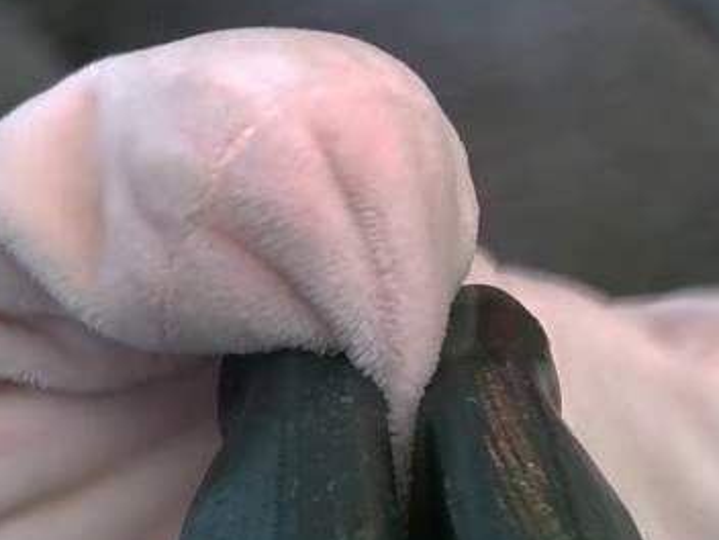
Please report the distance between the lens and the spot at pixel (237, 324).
Its depth is about 76 mm.
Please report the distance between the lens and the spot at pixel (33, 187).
Its depth is about 85 mm.
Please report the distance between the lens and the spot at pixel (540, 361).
Its depth is about 79 mm.
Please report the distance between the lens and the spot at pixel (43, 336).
Its depth is about 97 mm.
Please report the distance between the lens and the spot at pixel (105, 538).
Its depth is about 101 mm.
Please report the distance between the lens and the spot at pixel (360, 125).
Its depth is about 78 mm.
